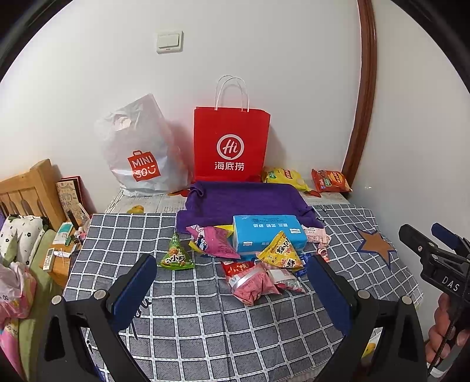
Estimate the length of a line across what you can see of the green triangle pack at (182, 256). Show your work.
Real size ≈ 5.8 cm
Opposite edges: (168, 249), (194, 263)
Size in pixels = √((194 - 168)² + (263 - 249)²) = 30 px
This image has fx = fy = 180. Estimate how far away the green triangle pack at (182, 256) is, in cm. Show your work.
Distance = focal length · real size / size in pixels = 180 · 5.8 / 30 = 34.8 cm
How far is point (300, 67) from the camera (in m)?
0.487
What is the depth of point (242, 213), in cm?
50.8
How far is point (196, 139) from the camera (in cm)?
51.7
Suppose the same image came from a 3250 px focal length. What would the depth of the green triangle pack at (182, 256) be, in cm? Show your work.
Distance = focal length · real size / size in pixels = 3250 · 5.8 / 30 = 628.3 cm
